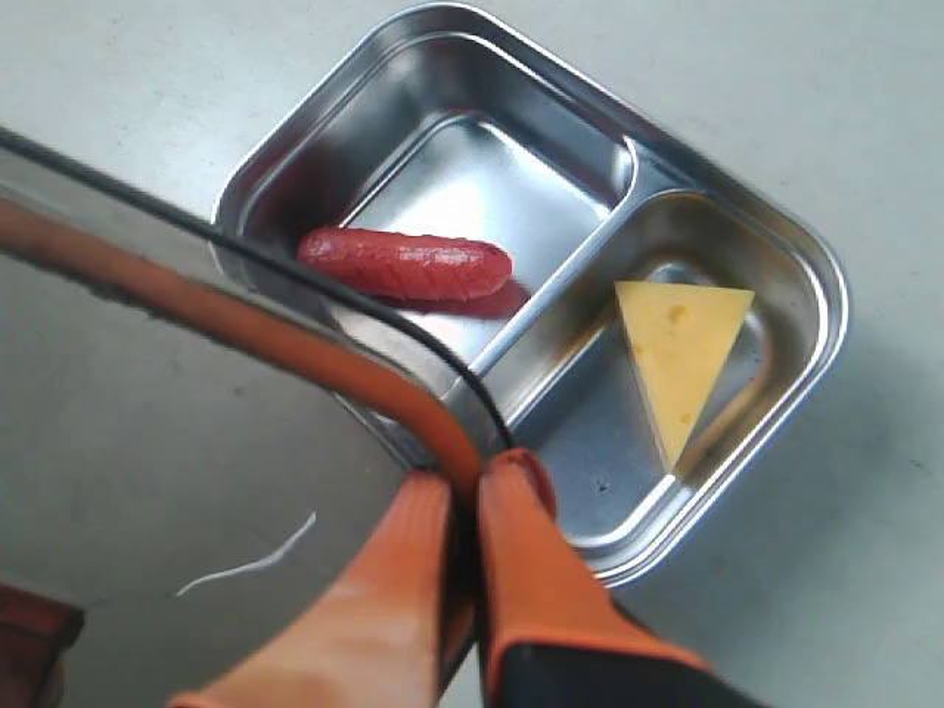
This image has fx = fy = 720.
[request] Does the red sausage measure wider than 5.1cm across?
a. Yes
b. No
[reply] b
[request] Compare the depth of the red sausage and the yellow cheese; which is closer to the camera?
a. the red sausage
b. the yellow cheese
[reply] b
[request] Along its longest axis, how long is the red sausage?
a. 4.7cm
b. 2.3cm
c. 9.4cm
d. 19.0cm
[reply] c
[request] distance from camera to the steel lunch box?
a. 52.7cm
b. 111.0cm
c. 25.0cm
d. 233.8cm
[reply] c
